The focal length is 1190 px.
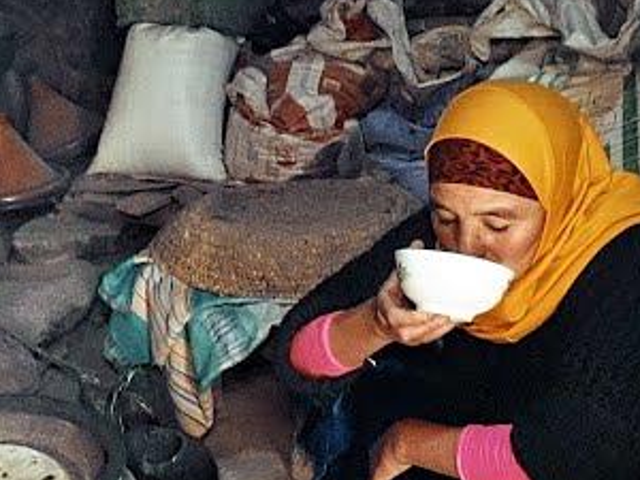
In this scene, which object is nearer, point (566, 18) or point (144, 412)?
point (144, 412)

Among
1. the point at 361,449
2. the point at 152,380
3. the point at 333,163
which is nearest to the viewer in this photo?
the point at 361,449

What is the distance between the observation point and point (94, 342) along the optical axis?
467cm

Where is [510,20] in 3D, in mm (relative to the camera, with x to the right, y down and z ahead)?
(741, -854, 4802)

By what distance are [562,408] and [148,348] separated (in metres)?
1.99

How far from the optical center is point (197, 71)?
17.2 feet

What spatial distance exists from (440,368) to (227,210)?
1.26 m

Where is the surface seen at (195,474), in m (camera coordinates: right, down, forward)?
(-0.36, 0.69, 3.44)

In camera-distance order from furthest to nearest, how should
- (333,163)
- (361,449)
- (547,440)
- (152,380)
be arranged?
(333,163) > (152,380) > (361,449) > (547,440)

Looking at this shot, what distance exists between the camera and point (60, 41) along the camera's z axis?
6.05 metres

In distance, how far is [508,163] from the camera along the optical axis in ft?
8.86

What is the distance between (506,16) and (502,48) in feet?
0.42

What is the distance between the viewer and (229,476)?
402 centimetres

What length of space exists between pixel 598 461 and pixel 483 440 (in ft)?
0.88

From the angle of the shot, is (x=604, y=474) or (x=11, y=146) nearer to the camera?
(x=604, y=474)

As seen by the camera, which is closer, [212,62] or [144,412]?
[144,412]

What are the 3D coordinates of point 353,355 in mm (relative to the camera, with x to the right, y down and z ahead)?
(83, 291, 3013)

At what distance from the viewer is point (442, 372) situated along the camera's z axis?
3230 millimetres

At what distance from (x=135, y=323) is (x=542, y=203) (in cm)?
205

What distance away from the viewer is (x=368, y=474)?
10.9ft

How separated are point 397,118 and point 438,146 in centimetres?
200

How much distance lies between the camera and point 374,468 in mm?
3116

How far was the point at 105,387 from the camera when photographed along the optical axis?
14.0ft
